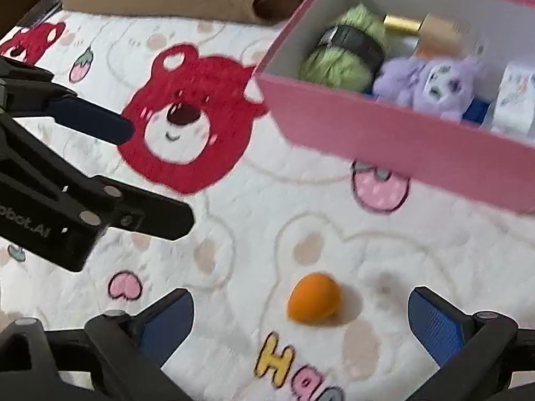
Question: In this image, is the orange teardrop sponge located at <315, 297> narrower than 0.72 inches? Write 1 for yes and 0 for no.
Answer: 0

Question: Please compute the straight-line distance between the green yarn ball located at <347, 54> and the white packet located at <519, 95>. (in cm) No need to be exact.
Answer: Approx. 19 centimeters

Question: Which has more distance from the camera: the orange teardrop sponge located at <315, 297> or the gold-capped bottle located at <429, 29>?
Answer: The gold-capped bottle

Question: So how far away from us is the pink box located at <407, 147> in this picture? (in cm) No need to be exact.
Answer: Approx. 35 centimeters

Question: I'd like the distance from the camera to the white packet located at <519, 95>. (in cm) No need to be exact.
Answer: Approx. 39 centimeters

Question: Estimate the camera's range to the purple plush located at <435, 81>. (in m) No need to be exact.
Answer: Approx. 0.38 meters

